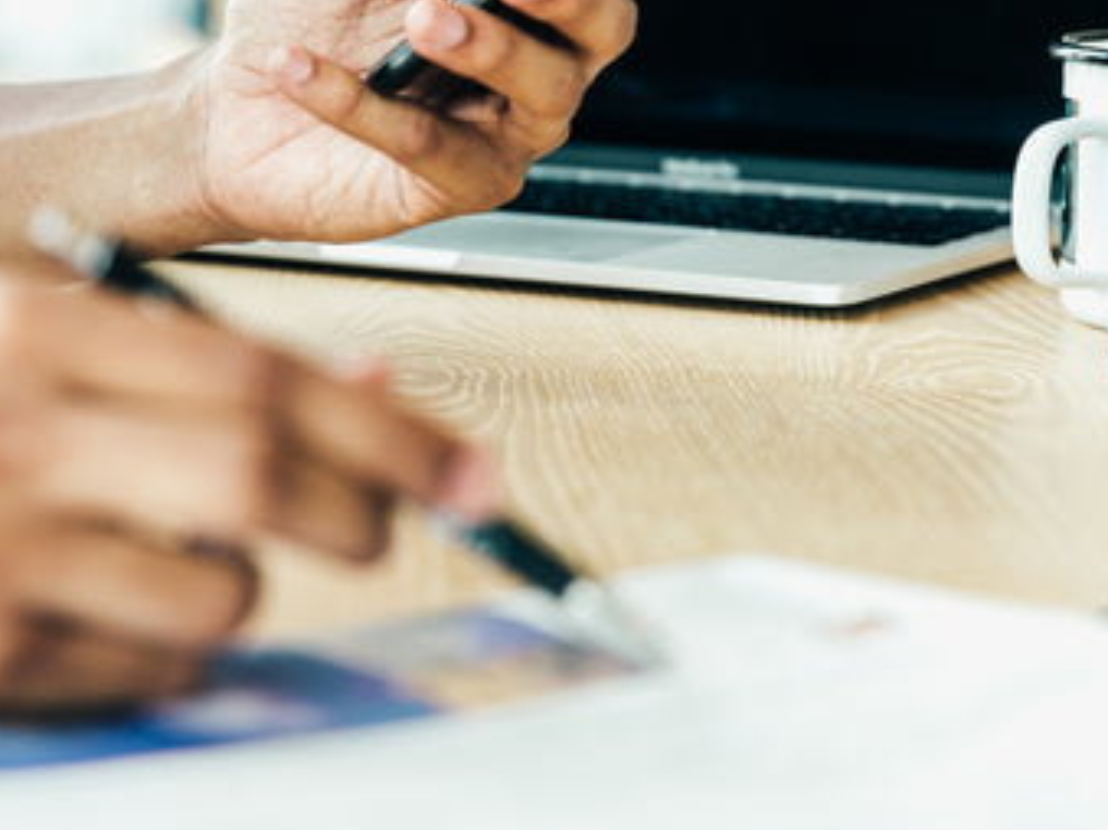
From where this photo was taken, how far away is the black pen seen at x=475, y=537 in inches? 31.5 inches
Of the two, the laptop keyboard seen at x=759, y=207 and the point at x=37, y=553, which one is farther back? the laptop keyboard seen at x=759, y=207
Does the point at x=707, y=24 appear closer to the camera than the point at x=24, y=380 in this picture? no
Depth reading at the point at x=1018, y=80 in inches? 49.1 inches
